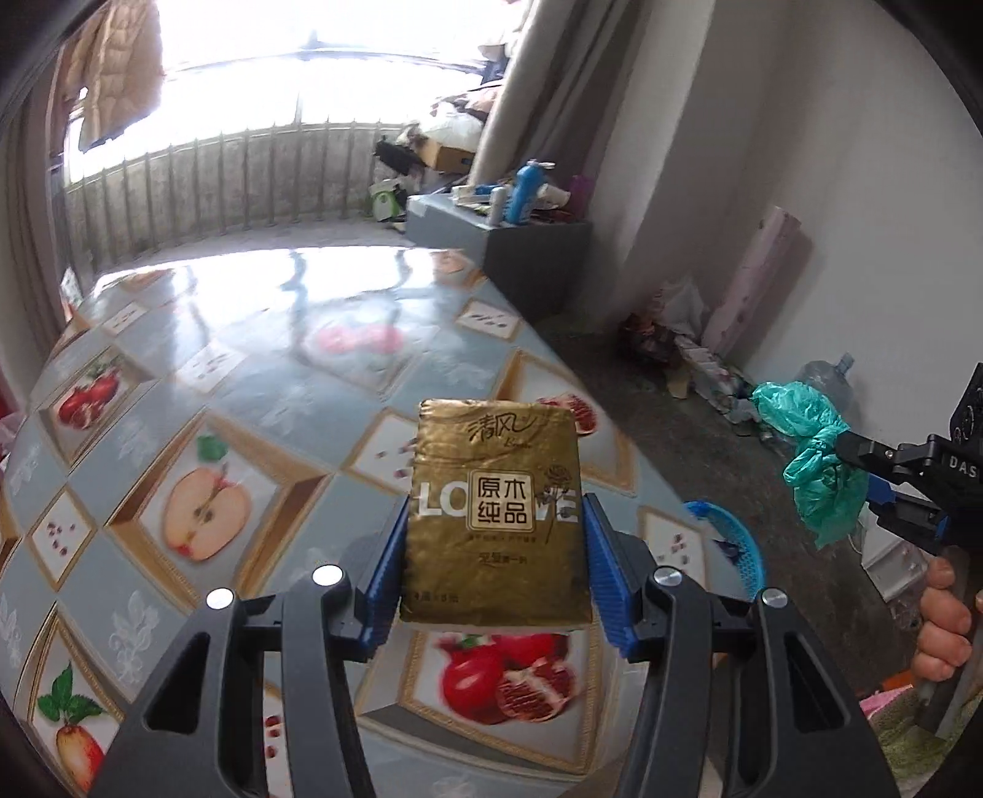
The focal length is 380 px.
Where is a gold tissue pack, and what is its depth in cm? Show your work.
Location: (494, 491)
Opposite edges: (410, 513), (580, 514)
Size in the image = √((580 − 410)² + (514 − 513)²) = 170 px
Real size ≈ 5.1 cm
Distance = focal length × real size / size in the image = 380 × 5.1 / 170 = 11.4 cm
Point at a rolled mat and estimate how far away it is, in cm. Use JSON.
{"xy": [755, 276], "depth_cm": 111.0}
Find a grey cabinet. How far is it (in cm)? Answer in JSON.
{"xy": [534, 258], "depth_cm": 108.6}
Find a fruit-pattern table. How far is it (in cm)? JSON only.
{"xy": [215, 381], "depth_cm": 25.5}
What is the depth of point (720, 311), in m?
1.30
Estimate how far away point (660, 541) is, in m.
0.25
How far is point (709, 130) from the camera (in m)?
0.89
